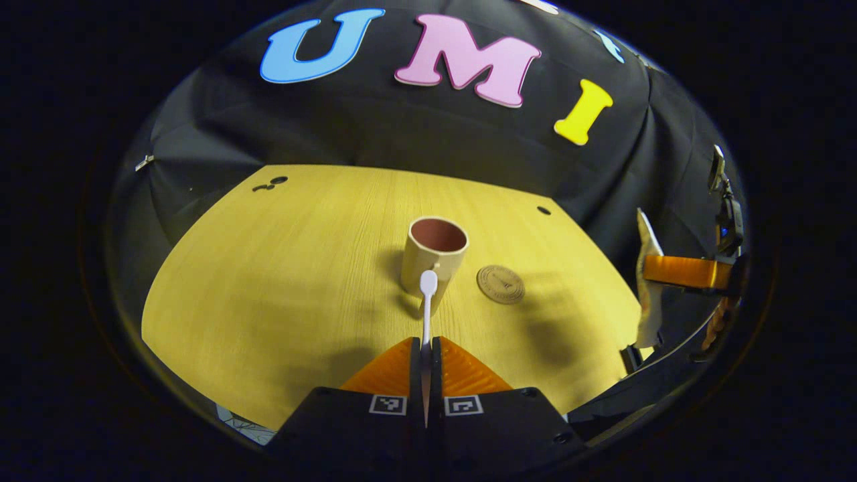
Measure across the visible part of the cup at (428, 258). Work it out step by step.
Actual span ≈ 6.7 cm
Opposite edges: (405, 246), (454, 273)
Apparent span = √((454 − 405)² + (273 − 246)²) = 56 px
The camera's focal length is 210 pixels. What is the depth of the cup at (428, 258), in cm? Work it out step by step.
Distance = focal length × actual span / apparent span = 210 × 6.7 / 56 = 25.1 cm
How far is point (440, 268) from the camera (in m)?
0.239
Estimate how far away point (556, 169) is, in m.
0.606
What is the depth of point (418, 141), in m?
0.545
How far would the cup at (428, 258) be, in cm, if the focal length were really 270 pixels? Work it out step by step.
Distance = focal length × actual span / apparent span = 270 × 6.7 / 56 = 32.3 cm
